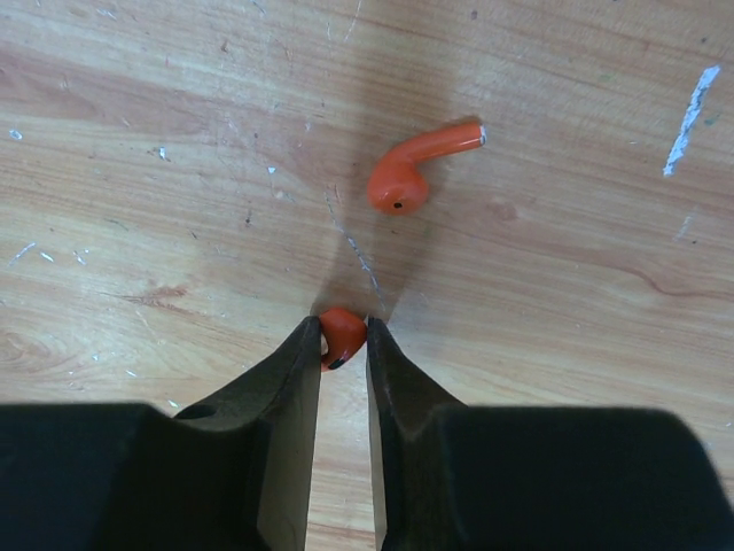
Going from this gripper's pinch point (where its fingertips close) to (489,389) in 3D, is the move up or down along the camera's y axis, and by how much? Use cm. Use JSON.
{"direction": "down", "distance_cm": 2.4}

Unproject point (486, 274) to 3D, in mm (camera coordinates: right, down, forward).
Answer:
(38, 1, 136)

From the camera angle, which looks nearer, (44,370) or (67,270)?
(67,270)

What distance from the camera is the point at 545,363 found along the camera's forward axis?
0.16 meters

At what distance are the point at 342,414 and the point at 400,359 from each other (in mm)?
82

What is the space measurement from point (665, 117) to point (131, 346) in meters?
0.18

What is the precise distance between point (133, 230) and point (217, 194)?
31mm

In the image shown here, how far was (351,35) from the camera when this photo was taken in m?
0.10

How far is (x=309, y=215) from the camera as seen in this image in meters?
0.13

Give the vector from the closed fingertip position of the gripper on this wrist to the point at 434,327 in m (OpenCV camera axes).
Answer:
(0.030, -0.001, 0.001)

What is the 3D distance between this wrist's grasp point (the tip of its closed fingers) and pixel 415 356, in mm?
28

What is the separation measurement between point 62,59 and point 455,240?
4.37 inches

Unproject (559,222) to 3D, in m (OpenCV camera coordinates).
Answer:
(0.055, -0.014, 0.125)

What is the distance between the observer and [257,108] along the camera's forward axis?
111mm

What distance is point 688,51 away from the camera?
3.89 inches

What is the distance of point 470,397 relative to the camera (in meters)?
0.17

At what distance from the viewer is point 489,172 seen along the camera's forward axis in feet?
0.39

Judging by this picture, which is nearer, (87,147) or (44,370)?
(87,147)

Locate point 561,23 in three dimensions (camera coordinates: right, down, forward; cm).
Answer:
(4.3, -5.5, 9.7)

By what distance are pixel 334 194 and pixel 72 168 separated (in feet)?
0.24

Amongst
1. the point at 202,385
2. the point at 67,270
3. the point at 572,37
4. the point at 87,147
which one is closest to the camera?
the point at 572,37

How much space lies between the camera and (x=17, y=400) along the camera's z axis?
186 millimetres

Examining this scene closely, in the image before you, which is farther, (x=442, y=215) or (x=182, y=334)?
(x=182, y=334)

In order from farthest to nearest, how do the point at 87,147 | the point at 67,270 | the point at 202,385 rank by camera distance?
1. the point at 202,385
2. the point at 67,270
3. the point at 87,147

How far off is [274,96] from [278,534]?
0.310ft

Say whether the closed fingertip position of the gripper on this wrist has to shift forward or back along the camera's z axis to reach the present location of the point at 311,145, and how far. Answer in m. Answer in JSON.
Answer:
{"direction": "back", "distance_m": 0.033}

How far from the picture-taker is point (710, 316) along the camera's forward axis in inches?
5.54
